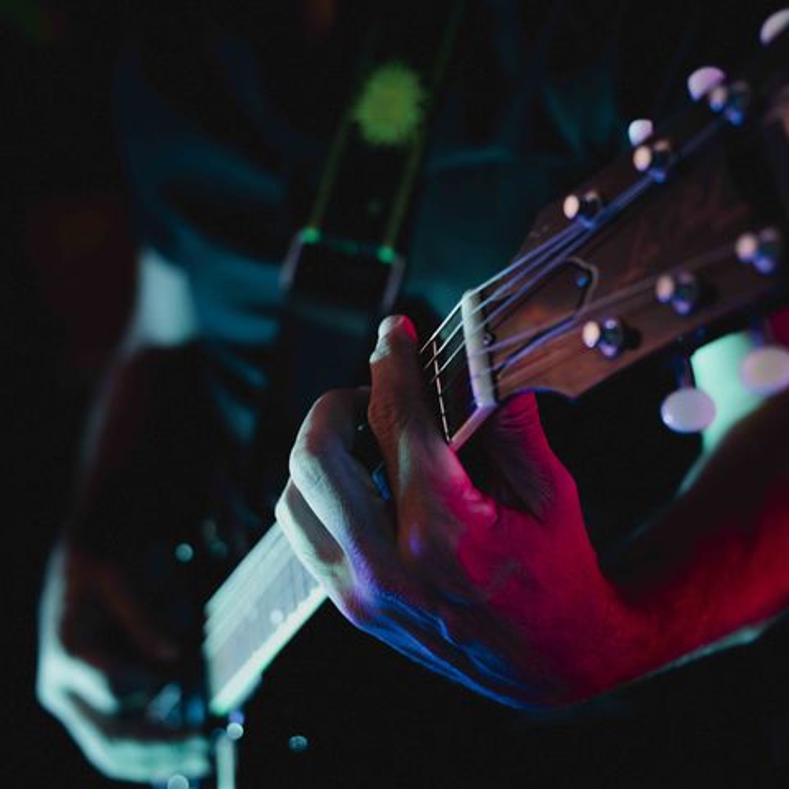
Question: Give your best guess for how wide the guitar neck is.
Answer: 4.4 centimetres

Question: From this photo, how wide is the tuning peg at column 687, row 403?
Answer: 1.8 centimetres

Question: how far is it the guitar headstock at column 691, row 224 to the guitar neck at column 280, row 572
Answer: 31.5 centimetres

